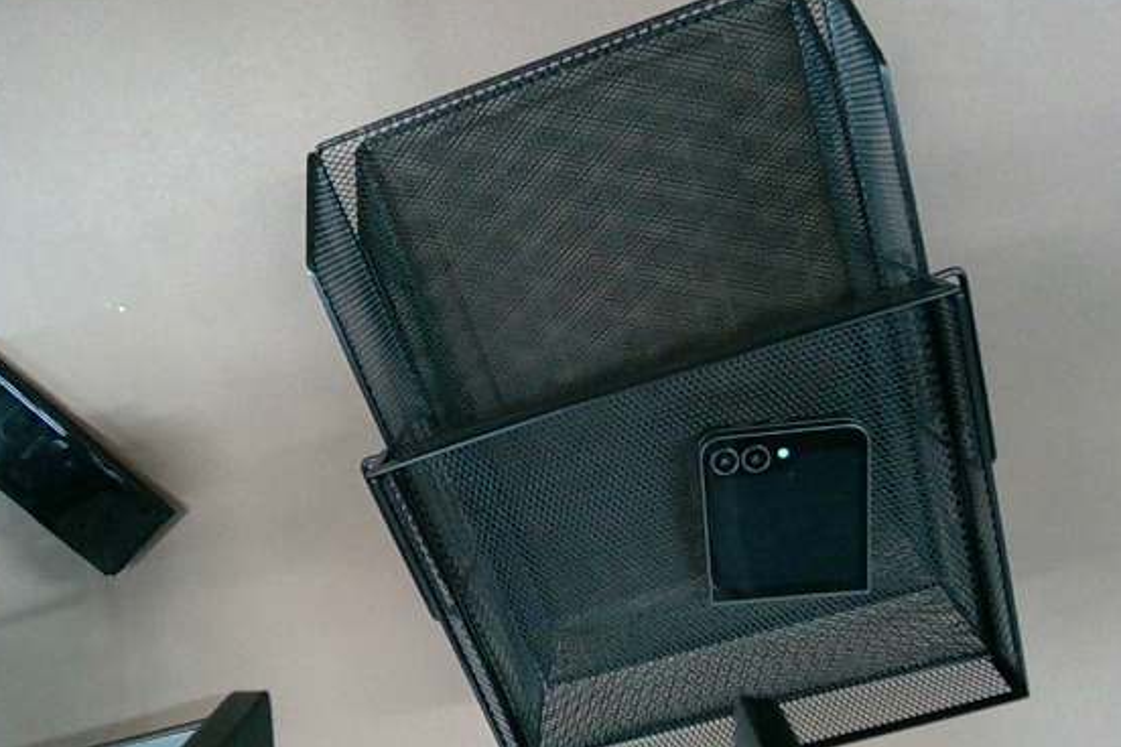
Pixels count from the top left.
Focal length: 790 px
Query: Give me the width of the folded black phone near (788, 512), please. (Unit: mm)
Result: 70
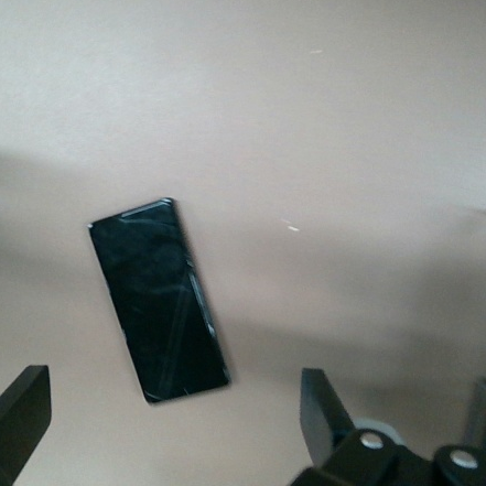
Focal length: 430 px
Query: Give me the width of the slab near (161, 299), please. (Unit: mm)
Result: 74
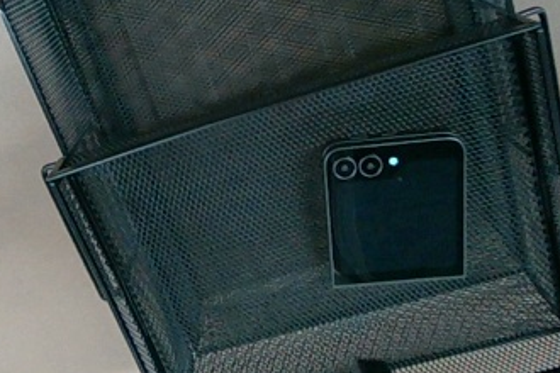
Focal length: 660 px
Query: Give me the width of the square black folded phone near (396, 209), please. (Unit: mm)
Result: 70
